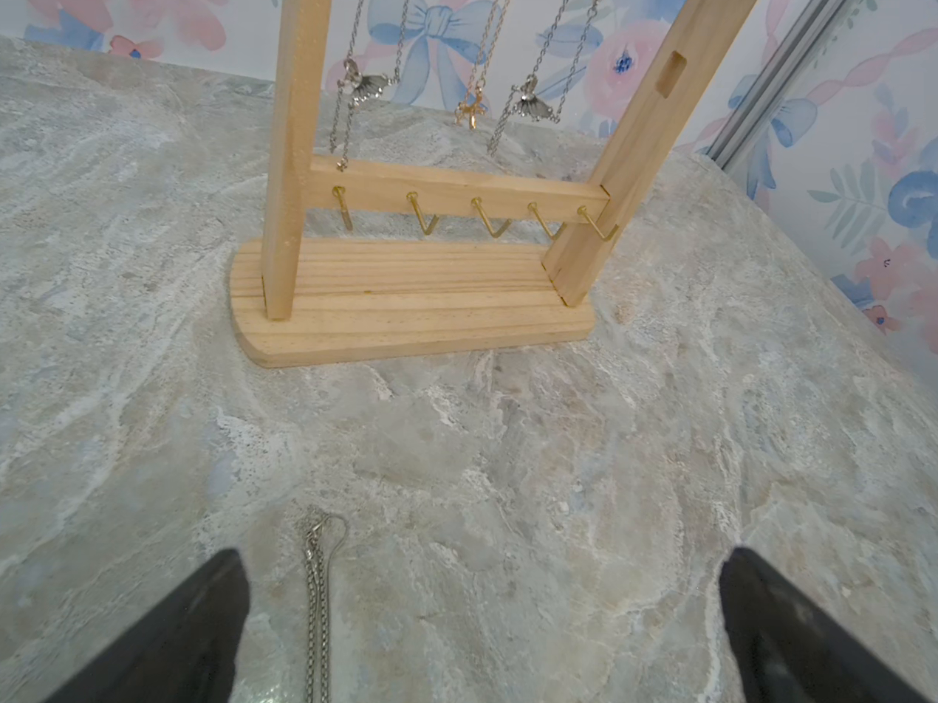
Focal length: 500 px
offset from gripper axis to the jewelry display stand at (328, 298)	4in left and 2in down.
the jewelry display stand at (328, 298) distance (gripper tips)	9in.
